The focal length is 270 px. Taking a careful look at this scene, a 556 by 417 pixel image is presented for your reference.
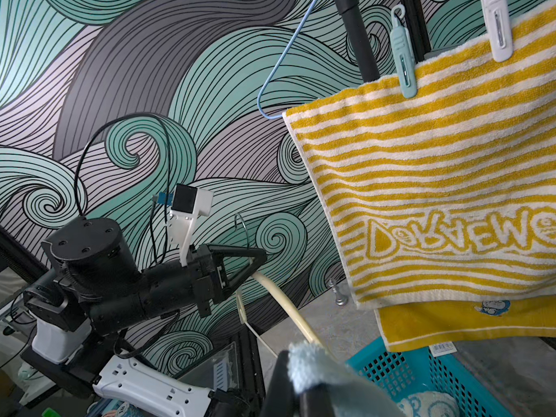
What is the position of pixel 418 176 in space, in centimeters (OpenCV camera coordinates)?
(15.5, -3.3, 29.3)

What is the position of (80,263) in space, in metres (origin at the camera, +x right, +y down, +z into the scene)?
(-0.179, 0.047, 0.260)

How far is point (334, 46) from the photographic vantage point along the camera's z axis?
2.038 feet

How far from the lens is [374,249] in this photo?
39.1 cm

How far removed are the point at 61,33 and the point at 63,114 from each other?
0.13 meters

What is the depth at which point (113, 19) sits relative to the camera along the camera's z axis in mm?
526

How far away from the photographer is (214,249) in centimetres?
34.3

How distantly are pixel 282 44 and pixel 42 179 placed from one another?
561mm

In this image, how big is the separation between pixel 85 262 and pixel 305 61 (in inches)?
21.97

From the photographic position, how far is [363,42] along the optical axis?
332 mm

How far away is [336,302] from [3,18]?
84.7cm

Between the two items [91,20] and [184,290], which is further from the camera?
[91,20]

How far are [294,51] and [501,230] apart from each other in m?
0.51

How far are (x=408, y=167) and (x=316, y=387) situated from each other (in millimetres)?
272

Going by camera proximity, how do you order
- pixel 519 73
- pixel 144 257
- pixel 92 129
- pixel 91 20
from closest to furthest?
pixel 519 73 → pixel 91 20 → pixel 92 129 → pixel 144 257

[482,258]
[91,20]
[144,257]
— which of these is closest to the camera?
[482,258]

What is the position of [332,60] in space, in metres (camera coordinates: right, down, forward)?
(0.128, -0.318, 0.630)

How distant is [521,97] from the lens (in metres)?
0.22

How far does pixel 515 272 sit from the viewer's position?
0.31 metres

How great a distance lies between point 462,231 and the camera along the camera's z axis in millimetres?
320

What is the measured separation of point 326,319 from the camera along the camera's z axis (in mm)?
695

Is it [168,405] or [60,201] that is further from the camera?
[60,201]

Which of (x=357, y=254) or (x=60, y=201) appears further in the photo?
(x=60, y=201)
